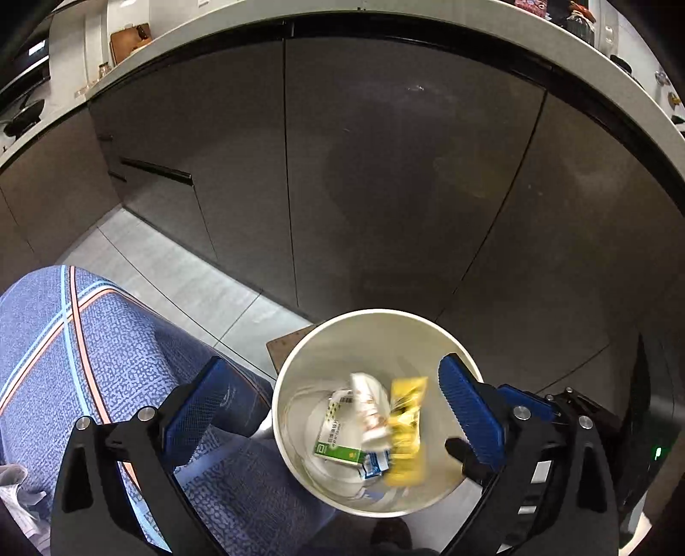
Distance of the spot at pixel 208,219 from camera < 59 in? -> yes
I'm trying to tell which is farther from the camera, the spot at pixel 330,199 or the spot at pixel 257,226. -> the spot at pixel 257,226
The spot at pixel 509,418 and the spot at pixel 510,170: distance? -> 11.2 in
How much more distant than the spot at pixel 509,418 is the spot at pixel 340,423? -> 9.0 in
How far does the camera sit from the spot at pixel 510,170? -> 9.2 in
